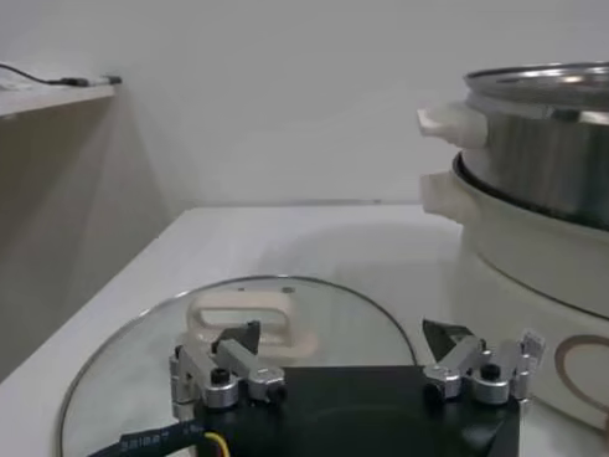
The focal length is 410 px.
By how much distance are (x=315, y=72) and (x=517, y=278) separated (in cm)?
45.3

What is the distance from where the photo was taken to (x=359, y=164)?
26.10 inches

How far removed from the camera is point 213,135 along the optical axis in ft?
2.207

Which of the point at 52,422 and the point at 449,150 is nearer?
the point at 52,422

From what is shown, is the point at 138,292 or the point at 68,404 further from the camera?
the point at 138,292

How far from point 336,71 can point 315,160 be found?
0.141m

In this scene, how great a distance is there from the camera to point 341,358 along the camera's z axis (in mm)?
346

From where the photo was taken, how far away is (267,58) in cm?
61.5

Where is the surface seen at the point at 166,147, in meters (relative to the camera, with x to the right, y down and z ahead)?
(-0.229, -0.135, 0.689)

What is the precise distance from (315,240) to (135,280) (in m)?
0.234

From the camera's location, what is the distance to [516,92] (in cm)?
23.9

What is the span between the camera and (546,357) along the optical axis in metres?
0.262

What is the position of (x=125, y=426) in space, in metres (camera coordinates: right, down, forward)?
(-0.130, 0.144, 0.298)

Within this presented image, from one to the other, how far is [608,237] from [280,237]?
423 mm

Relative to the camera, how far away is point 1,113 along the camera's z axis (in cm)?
47.6

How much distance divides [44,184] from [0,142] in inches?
3.68

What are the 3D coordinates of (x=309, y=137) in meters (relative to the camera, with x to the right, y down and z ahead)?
(0.009, -0.146, 0.655)

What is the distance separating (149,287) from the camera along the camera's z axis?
478mm

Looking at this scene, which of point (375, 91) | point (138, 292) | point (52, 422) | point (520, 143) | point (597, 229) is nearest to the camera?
point (597, 229)

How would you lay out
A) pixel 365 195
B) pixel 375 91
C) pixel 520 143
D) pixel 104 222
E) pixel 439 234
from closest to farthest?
pixel 520 143, pixel 439 234, pixel 375 91, pixel 365 195, pixel 104 222

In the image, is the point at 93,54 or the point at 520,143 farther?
the point at 93,54

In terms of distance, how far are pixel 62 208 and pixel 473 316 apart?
0.728 metres

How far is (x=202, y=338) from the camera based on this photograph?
1.089ft
